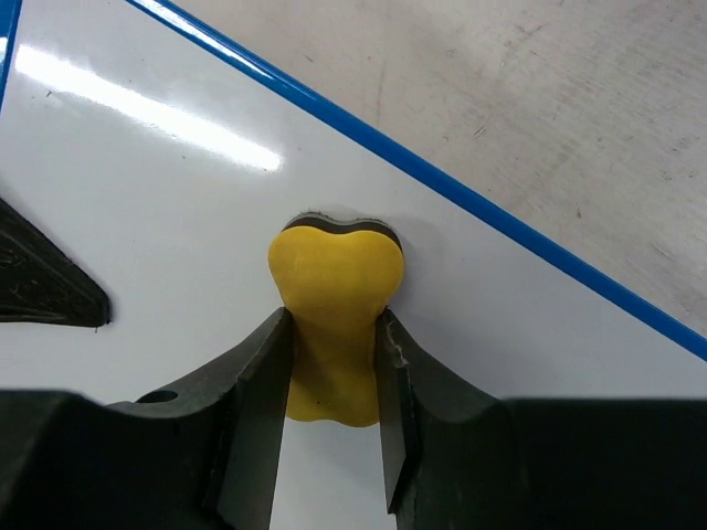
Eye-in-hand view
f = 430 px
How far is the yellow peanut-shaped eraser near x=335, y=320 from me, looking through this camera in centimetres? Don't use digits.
Fourteen centimetres.
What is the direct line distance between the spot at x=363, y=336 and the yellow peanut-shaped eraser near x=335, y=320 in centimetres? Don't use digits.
One centimetre.
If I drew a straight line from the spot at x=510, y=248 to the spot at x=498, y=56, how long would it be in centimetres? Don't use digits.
Thirteen centimetres.
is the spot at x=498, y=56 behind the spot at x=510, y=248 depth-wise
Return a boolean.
True
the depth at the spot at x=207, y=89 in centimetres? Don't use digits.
Thirteen centimetres.
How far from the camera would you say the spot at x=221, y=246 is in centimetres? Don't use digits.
Fifteen centimetres.
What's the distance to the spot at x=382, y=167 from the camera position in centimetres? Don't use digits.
Thirteen centimetres.
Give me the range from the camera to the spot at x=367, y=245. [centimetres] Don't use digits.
Thirteen centimetres.
